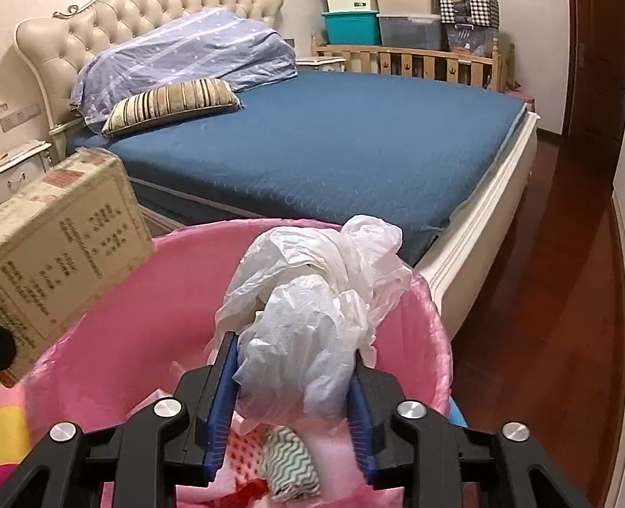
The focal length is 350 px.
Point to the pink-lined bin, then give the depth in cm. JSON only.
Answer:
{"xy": [148, 315], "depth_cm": 24.2}

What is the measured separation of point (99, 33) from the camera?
4.801ft

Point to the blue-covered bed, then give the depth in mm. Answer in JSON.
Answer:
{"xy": [341, 155], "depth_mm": 777}

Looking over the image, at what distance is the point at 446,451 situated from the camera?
6.2 centimetres

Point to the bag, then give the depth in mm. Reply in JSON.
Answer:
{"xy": [313, 320], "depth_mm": 102}

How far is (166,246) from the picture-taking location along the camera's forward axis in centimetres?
24.6

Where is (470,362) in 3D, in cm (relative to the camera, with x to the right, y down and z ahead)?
(50.6, 33.8, 99.2)

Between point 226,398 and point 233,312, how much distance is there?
0.122 feet

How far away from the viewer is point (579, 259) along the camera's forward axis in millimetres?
1354

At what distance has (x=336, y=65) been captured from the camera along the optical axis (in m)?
2.845

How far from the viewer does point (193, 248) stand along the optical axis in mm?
258

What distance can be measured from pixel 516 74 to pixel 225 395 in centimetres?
379.6

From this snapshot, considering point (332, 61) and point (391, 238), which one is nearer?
point (391, 238)

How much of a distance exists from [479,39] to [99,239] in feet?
9.830

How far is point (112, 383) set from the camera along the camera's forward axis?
0.200 meters

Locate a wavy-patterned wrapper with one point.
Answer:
(293,465)

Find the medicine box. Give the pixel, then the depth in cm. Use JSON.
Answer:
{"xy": [51, 252], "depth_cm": 10.5}

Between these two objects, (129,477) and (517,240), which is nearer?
(129,477)

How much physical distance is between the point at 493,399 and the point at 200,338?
938 mm

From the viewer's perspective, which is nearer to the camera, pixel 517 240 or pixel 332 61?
pixel 517 240

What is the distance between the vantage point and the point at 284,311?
0.103 meters

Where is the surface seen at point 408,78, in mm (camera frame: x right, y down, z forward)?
(545, -969, 1722)
